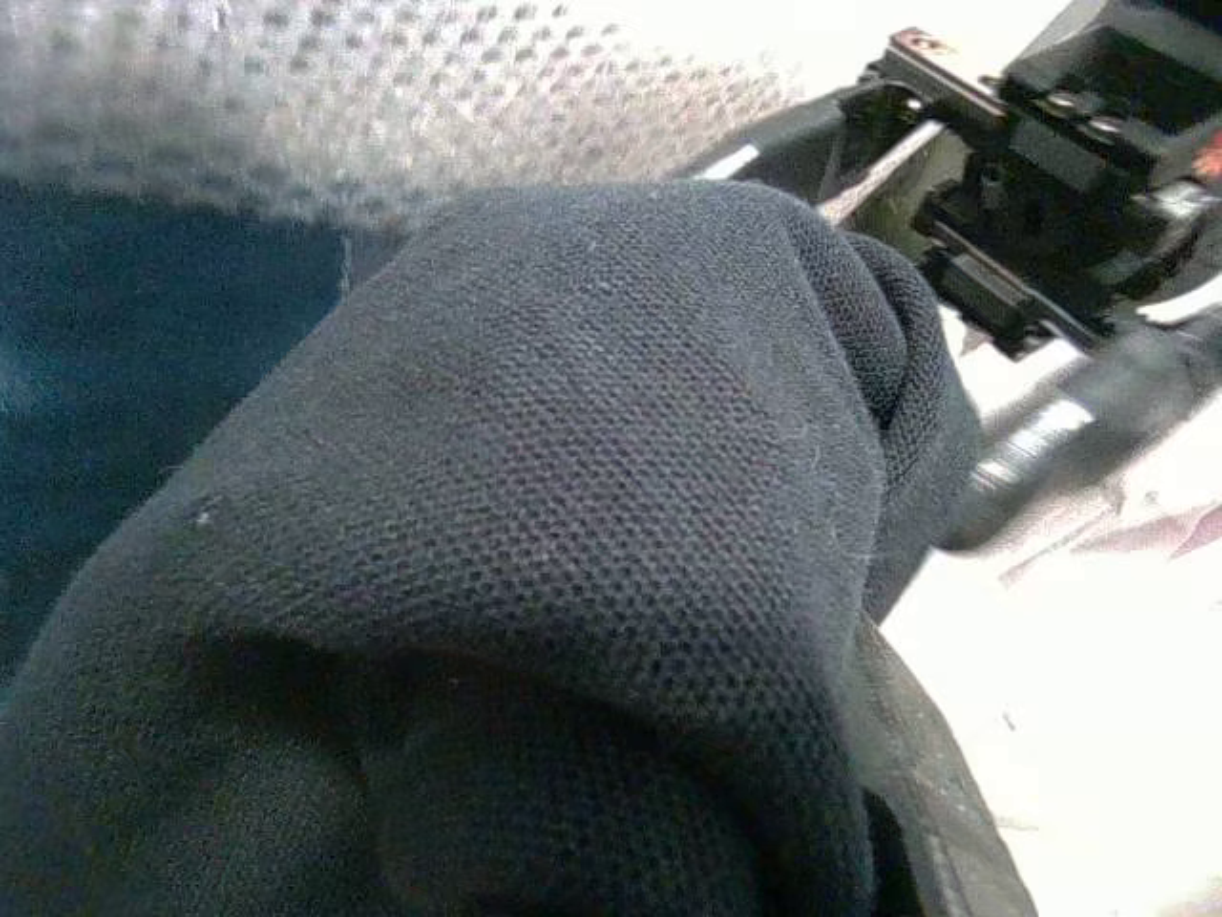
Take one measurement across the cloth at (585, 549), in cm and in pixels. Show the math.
Physical span ≈ 9.3 cm
Edges: (100, 549), (930, 549)
Span in the image = 930 - 100 = 830 px
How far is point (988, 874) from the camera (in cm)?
6.1
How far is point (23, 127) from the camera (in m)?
0.13
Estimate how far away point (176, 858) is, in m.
0.07
